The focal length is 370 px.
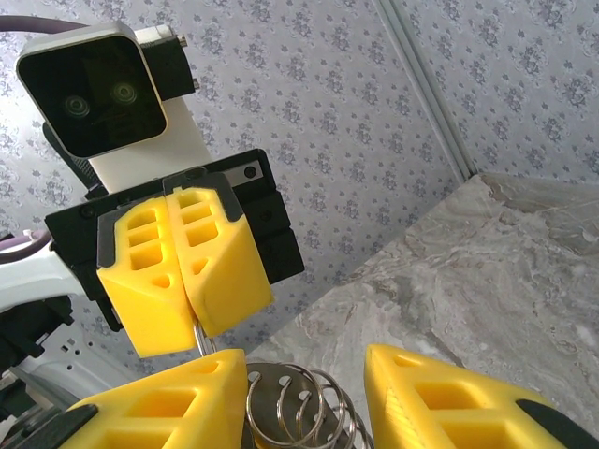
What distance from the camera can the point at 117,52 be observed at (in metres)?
0.14

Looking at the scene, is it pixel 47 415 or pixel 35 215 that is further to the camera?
pixel 47 415

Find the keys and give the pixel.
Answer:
[299,412]

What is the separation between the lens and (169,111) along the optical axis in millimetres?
169

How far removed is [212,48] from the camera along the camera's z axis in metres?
0.70

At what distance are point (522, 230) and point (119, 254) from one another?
66.8 centimetres

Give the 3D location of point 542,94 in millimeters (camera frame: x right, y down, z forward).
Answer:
(407, -221, 610)

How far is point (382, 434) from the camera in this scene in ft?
0.26

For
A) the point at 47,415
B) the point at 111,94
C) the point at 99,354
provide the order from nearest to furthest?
1. the point at 111,94
2. the point at 99,354
3. the point at 47,415

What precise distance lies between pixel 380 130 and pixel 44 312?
71.0 cm

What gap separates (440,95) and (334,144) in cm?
26.9

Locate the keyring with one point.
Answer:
[197, 339]

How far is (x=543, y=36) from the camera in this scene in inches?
21.59

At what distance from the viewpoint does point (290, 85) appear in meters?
0.76

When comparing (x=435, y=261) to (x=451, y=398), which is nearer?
(x=451, y=398)

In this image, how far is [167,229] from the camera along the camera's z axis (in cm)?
12.9

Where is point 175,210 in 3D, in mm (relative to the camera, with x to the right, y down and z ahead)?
(-47, -6, 138)

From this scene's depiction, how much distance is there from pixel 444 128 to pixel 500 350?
22.05 inches

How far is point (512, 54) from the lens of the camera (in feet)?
2.01
